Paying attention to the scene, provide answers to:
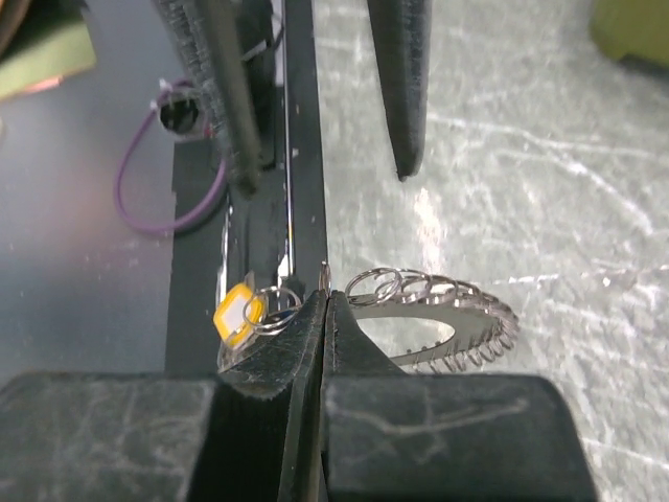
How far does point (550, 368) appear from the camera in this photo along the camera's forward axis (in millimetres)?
350

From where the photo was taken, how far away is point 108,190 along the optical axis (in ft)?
1.477

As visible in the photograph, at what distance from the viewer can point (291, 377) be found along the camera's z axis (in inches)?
2.94

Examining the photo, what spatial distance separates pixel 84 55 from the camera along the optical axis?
1.735 feet

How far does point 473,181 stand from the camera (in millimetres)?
423

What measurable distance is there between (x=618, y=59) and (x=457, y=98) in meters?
0.188

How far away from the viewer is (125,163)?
1.514 ft

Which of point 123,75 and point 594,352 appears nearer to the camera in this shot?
point 594,352

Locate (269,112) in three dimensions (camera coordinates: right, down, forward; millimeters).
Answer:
(-85, -160, 479)

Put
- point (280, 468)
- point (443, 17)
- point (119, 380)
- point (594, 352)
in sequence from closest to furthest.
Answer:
point (119, 380)
point (280, 468)
point (594, 352)
point (443, 17)

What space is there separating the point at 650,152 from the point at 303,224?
365mm

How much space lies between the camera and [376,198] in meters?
0.425

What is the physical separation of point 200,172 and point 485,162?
0.306 m

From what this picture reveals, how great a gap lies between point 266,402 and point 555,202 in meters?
0.429

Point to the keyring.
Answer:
(486, 310)

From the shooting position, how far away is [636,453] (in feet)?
1.057

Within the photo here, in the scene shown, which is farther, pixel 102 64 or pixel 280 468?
pixel 102 64

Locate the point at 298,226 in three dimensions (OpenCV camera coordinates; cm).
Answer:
(-4.5, -2.3, 42.2)
